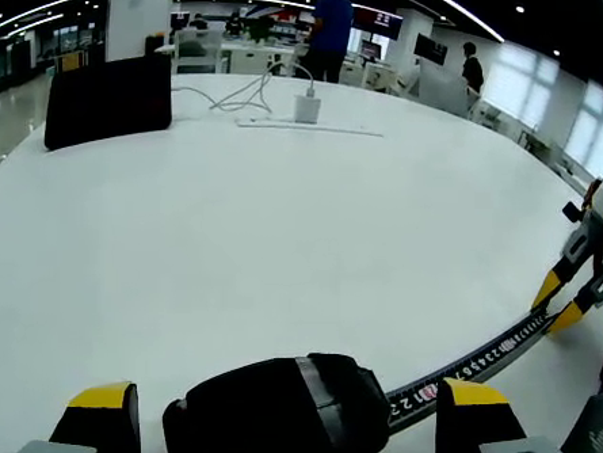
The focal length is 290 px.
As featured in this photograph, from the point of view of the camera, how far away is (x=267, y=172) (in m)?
0.344

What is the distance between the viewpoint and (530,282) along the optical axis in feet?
0.889

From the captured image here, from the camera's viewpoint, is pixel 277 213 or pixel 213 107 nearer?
pixel 277 213

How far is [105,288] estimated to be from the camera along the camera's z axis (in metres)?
0.172

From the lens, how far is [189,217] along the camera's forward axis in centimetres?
25.2

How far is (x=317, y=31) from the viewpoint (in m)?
2.488

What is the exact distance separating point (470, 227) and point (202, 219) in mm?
328

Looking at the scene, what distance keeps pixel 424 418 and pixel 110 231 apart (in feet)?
0.928

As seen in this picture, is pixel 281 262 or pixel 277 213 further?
pixel 277 213

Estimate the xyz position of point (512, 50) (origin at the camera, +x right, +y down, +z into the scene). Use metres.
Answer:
(4.160, -3.596, 3.813)

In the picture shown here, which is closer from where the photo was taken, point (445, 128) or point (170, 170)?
point (170, 170)

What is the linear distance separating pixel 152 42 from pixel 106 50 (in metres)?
0.926

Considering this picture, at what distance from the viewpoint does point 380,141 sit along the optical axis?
539mm

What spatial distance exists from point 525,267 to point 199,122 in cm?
54.5

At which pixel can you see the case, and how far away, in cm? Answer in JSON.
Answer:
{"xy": [268, 445], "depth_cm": 5.7}

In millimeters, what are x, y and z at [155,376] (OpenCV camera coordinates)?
(-84, 84, 135)

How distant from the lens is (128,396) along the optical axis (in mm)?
71

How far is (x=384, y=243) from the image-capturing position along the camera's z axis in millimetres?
274
